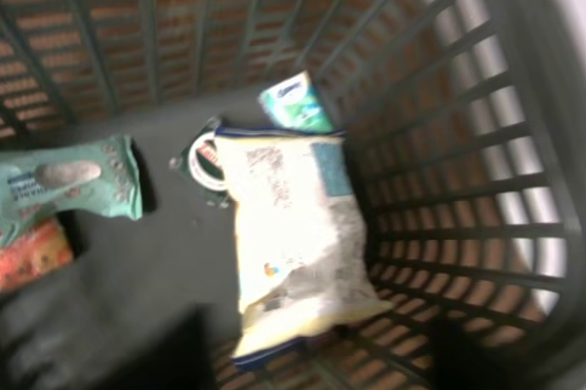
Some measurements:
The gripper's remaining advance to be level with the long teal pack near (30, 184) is 19.1 centimeters.
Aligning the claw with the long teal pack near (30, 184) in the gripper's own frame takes 21.2 centimeters to the left and 5.4 centimeters down.
